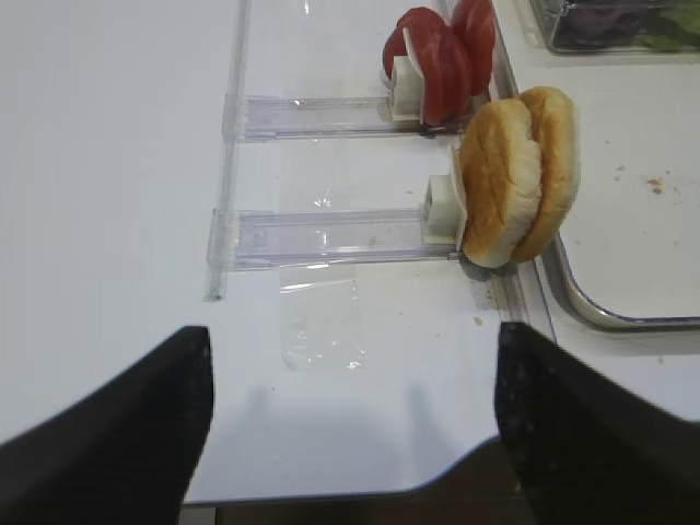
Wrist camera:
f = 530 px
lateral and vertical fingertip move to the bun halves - Right 7.6 cm, up 0.6 cm
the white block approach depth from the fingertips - 17.7 cm
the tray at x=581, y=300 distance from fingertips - 20.8 cm
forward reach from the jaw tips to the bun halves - 13.9 cm
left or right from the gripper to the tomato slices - Right
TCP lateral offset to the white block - Right 5.0 cm
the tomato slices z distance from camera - 33.2 cm
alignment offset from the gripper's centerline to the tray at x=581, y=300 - Right 12.4 cm, down 6.7 cm
